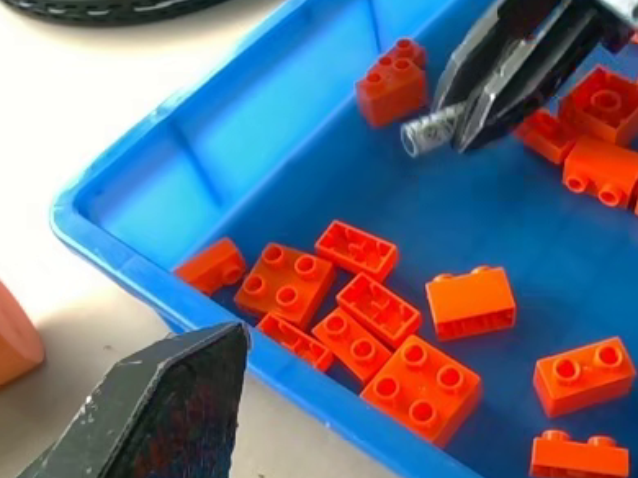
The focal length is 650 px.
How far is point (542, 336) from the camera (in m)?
0.234
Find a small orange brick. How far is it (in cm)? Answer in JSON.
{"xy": [579, 378], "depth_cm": 20.9}
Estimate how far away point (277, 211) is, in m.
0.276
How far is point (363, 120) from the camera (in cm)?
30.1
